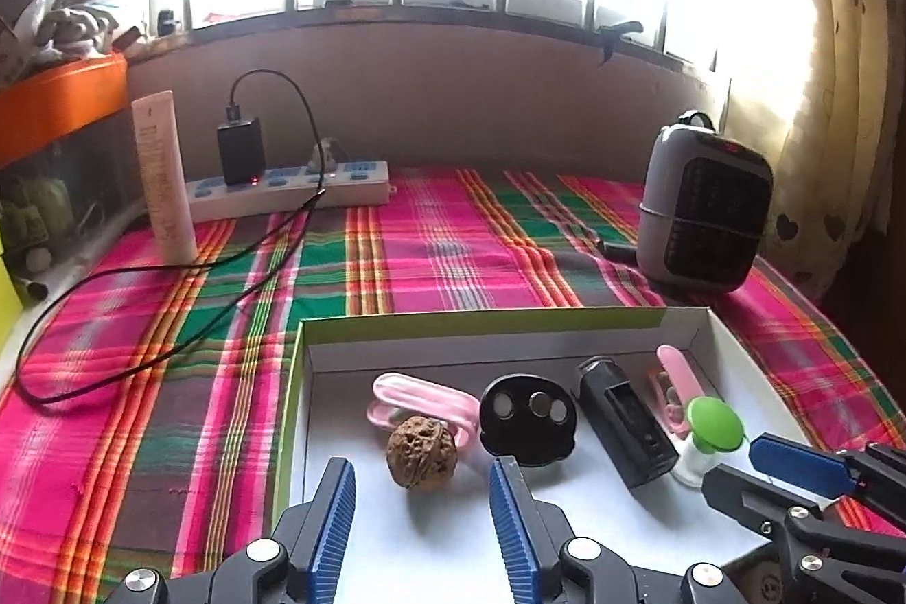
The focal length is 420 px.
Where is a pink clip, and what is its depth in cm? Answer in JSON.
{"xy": [421, 398], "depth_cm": 17.7}
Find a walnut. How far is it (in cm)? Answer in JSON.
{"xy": [423, 461], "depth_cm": 15.6}
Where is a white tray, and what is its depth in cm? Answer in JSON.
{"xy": [489, 322], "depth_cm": 21.0}
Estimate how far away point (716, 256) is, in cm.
27.2
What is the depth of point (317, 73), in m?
0.43
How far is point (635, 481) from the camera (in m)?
0.17
